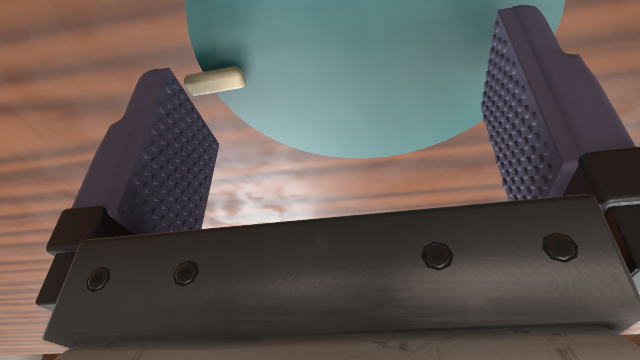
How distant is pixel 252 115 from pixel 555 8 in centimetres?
11.0

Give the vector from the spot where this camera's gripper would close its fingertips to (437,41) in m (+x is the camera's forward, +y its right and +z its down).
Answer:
(0.003, 0.035, -0.016)

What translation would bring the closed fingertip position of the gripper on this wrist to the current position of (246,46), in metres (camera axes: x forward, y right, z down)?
(0.006, -0.029, -0.016)

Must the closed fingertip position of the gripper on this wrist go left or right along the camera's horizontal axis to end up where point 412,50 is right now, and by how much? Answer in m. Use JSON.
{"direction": "right", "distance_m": 0.027}

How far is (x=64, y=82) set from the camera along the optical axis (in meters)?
0.294

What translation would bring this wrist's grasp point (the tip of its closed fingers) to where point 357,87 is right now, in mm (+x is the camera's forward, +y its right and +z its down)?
(20, 10, -5)

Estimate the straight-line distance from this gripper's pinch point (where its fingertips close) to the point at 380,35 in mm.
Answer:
24

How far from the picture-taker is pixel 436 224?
6.5 centimetres

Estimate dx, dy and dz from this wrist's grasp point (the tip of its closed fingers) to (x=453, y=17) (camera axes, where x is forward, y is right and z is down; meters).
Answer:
(-0.005, 0.038, -0.021)

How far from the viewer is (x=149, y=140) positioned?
10.7 centimetres

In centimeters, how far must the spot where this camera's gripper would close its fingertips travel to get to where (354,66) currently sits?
1.8

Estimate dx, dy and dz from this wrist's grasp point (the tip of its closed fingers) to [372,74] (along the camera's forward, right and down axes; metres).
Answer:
(0.014, 0.015, -0.008)

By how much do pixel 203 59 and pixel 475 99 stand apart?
0.335 feet

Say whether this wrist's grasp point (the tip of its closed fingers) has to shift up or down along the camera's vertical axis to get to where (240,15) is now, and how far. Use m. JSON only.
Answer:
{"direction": "up", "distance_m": 0.022}

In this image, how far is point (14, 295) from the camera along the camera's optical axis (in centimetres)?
70.5

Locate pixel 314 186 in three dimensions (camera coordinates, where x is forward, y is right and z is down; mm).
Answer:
(401, -6, 7)

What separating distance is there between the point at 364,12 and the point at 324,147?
0.219 ft

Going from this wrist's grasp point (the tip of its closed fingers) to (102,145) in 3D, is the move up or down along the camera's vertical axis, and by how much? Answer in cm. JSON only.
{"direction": "down", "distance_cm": 2.0}

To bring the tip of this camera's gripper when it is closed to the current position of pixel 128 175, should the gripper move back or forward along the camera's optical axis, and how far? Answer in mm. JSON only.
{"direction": "back", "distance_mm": 30}

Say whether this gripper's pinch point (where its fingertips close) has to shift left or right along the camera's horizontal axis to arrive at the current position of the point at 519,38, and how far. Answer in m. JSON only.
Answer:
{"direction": "right", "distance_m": 0.044}
